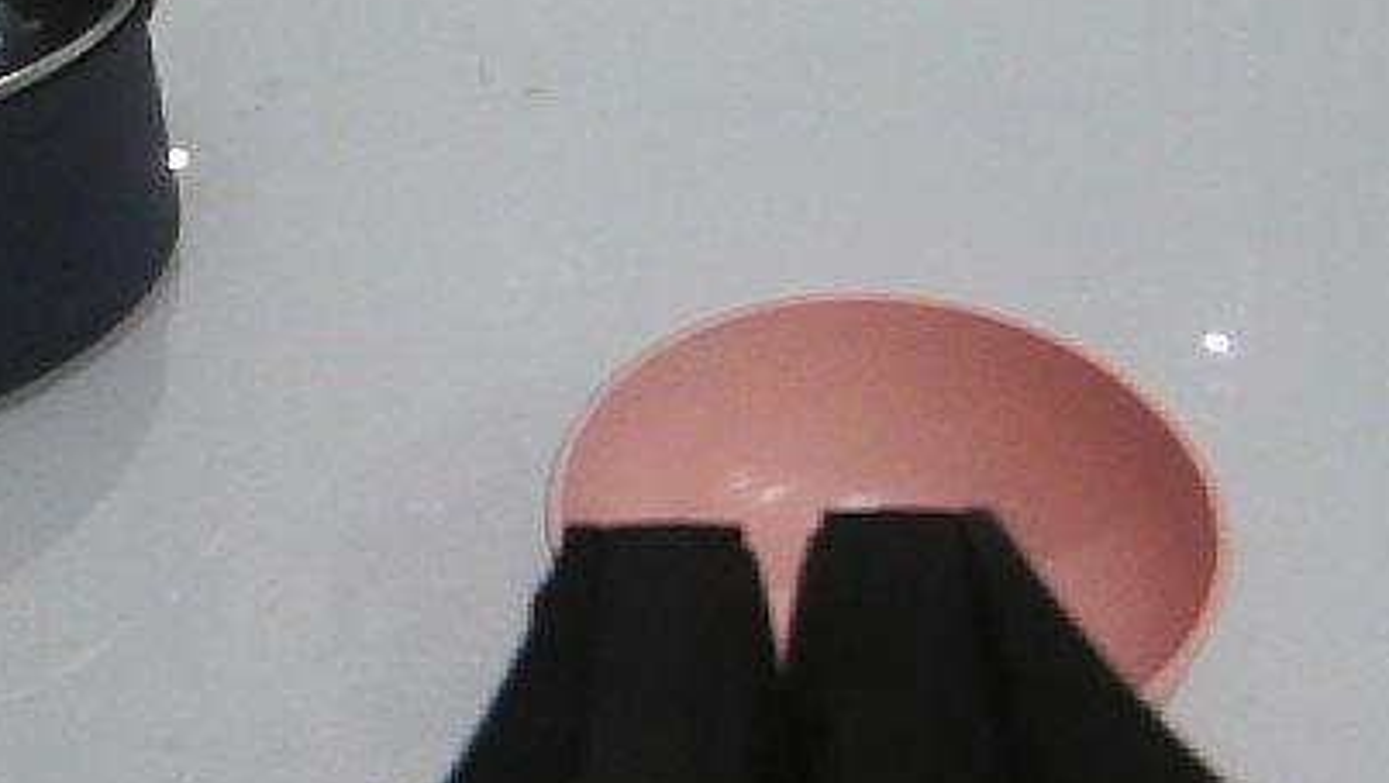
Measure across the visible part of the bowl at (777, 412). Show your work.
Real size ≈ 13.2 cm
Edge pixels: (578, 421), (1221, 529)
Size in the image = √((1221 - 578)² + (529 - 421)²) = 652 px
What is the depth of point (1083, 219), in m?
0.532
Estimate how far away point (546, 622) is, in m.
0.099
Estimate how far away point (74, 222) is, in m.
0.441
